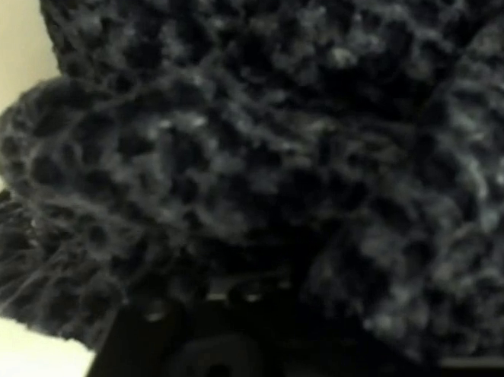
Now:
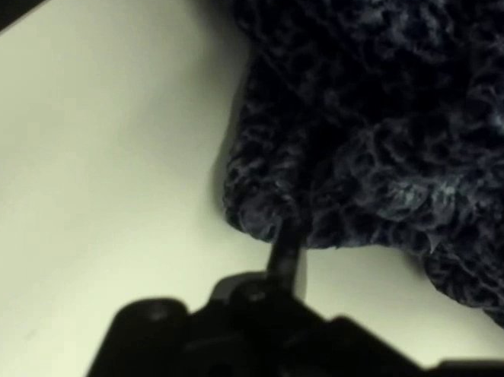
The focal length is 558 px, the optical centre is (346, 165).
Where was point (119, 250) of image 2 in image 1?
out of view
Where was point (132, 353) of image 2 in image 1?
on the gripper
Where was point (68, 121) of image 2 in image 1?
out of view
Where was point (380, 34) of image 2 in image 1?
[96, 50]
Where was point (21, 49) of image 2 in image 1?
out of view
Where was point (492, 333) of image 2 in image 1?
out of view
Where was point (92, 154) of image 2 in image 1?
out of view
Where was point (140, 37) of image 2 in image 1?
out of view
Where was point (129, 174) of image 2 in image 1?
out of view
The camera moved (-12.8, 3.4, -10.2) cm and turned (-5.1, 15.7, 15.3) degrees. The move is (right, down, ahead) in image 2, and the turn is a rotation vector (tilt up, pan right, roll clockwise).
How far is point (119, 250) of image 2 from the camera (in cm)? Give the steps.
In image 1: out of view, so can't triangulate
Estimated depth ≈ 26.1 cm
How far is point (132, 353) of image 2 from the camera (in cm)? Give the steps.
In image 1: it moves with the camera, so can't triangulate
Estimated depth ≈ 9.6 cm
